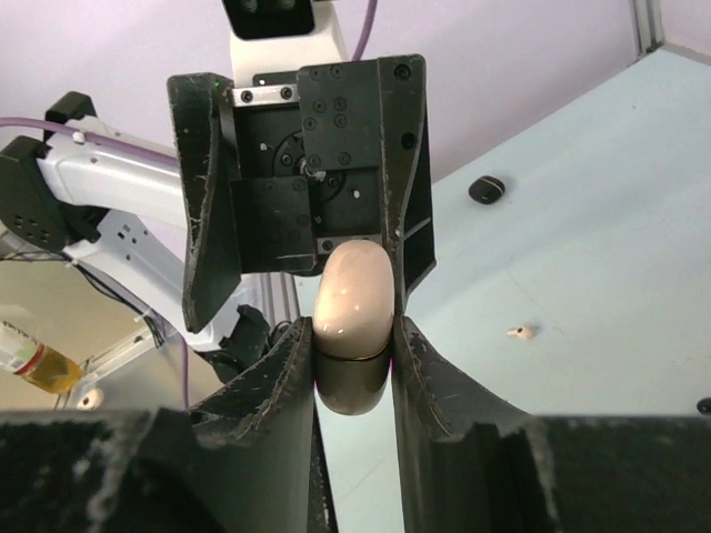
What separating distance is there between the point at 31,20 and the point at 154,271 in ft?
1.338

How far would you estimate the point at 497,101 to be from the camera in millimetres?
824

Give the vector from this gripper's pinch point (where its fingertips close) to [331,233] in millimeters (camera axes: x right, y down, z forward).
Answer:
(-13, -35, 102)

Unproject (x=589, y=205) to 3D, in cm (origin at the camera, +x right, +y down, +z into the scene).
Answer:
(30.3, -7.8, 61.5)

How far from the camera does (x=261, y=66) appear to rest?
24.0cm

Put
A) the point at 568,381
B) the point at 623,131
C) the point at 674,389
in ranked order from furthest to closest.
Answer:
the point at 623,131 → the point at 568,381 → the point at 674,389

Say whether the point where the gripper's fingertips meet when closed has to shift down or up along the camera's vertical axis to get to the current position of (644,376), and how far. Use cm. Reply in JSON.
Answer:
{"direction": "down", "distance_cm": 8.7}

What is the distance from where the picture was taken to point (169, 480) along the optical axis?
38mm

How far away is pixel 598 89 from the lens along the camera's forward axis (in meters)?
0.762

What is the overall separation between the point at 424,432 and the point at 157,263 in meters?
0.497

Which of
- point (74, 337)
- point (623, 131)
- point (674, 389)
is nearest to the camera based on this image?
point (674, 389)

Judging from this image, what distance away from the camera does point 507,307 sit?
57.8 cm

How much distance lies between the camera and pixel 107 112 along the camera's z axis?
28.02 inches

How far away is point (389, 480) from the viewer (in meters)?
0.510

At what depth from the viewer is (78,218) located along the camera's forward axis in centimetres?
43.5

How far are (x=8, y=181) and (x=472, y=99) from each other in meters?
0.678

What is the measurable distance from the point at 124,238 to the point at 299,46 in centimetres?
33.1

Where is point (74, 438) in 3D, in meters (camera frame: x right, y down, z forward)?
(-0.020, 0.012, 0.034)

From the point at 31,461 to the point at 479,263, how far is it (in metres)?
0.641

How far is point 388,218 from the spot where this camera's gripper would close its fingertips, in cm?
5.7

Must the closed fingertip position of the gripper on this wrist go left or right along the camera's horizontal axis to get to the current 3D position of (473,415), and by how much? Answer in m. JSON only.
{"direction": "right", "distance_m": 0.018}

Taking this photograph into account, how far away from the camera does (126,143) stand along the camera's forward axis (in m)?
0.390

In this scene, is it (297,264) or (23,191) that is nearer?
(297,264)

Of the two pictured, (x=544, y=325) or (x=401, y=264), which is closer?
(x=401, y=264)

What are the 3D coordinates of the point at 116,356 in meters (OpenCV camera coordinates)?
(-0.488, 0.184, 0.970)

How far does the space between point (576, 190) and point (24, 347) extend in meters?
0.999

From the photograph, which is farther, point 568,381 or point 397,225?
point 568,381
